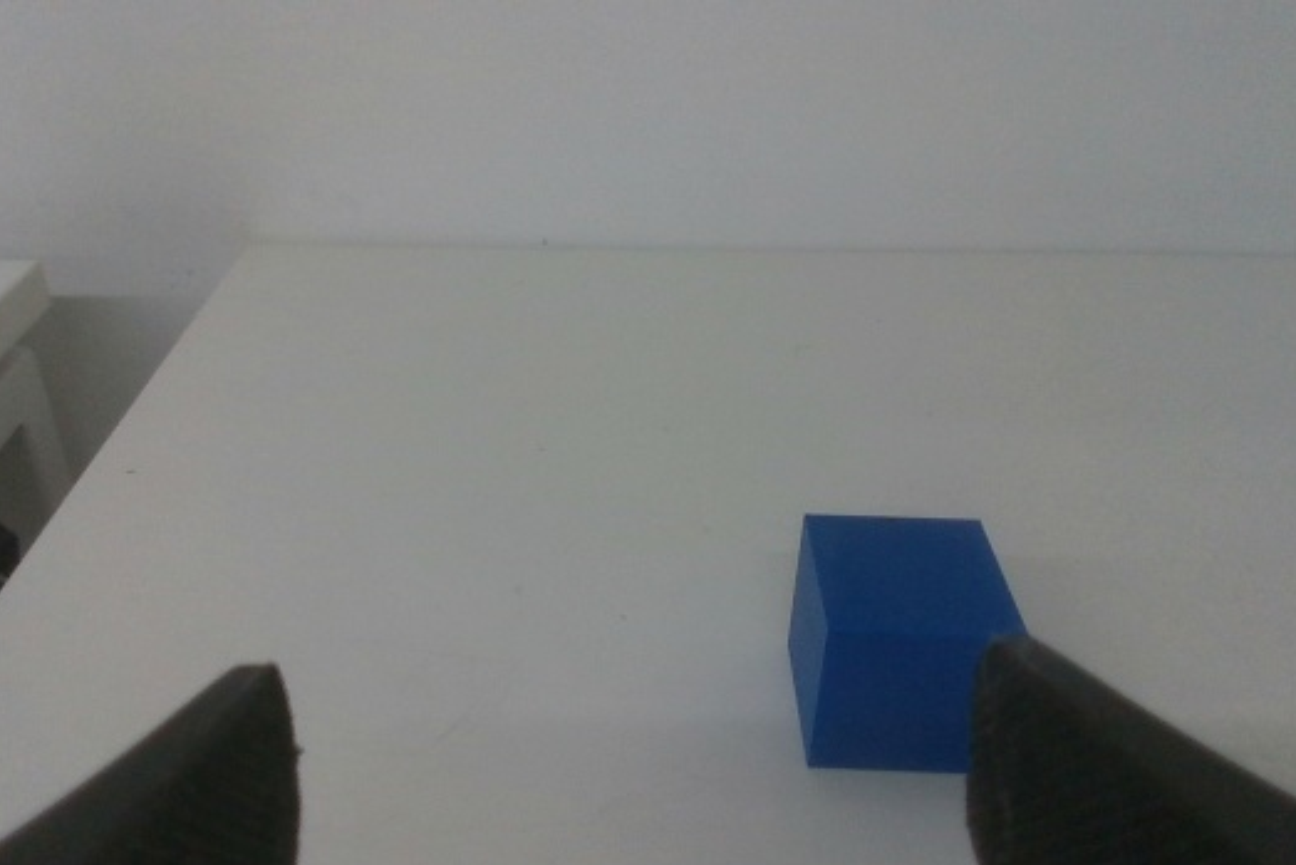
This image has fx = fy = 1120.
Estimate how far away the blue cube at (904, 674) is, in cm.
30.5
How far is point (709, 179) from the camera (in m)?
0.603
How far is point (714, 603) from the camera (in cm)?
37.2
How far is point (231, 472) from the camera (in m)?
0.439
